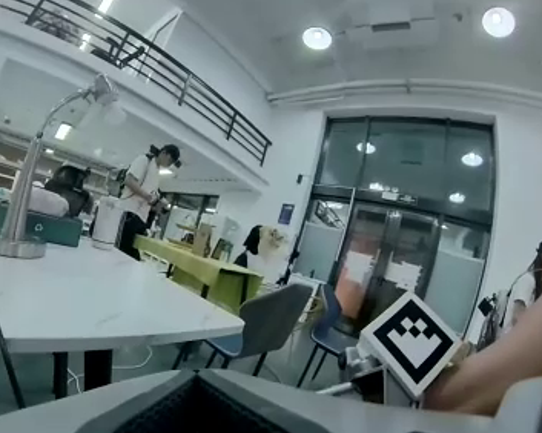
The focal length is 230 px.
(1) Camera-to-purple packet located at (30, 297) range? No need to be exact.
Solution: I'd need a view that shows the purple packet, and this one doesn't.
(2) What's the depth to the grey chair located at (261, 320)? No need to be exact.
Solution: ~0.95 m.
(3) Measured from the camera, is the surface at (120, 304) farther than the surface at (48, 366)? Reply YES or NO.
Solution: NO.
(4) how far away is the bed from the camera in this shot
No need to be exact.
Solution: This image doesn't seem to have a bed in it.
